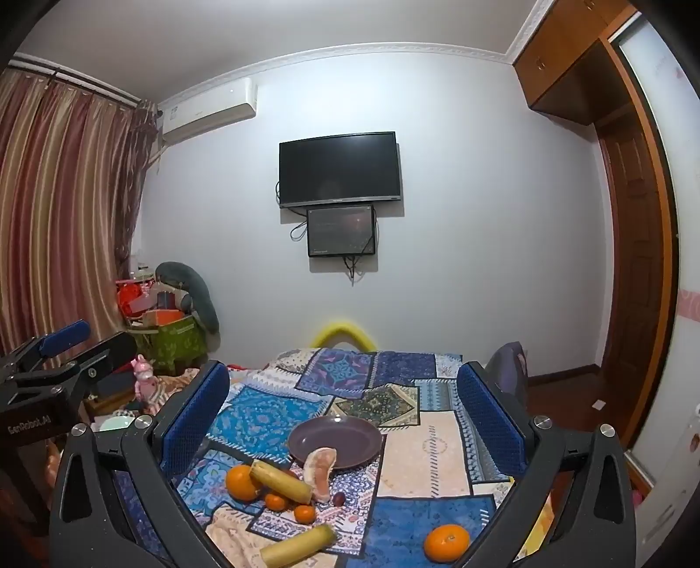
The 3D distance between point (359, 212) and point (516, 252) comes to 3.4 feet.
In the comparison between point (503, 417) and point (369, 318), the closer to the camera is point (503, 417).
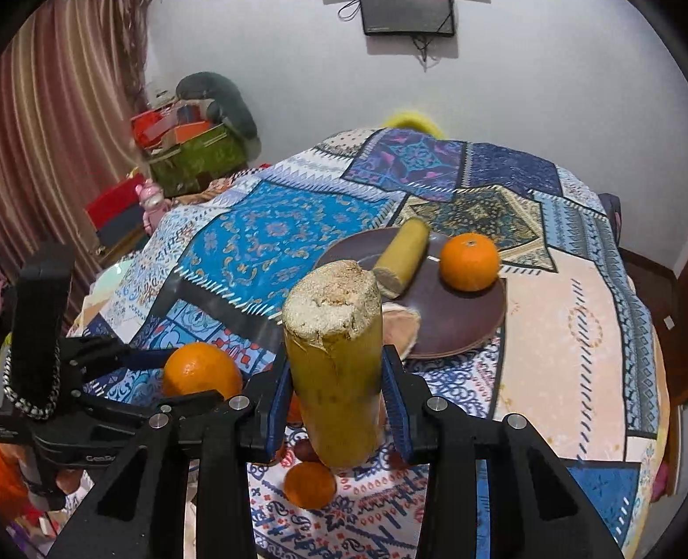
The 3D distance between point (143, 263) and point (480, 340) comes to 1.4 feet.
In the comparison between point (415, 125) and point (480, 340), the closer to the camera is point (480, 340).
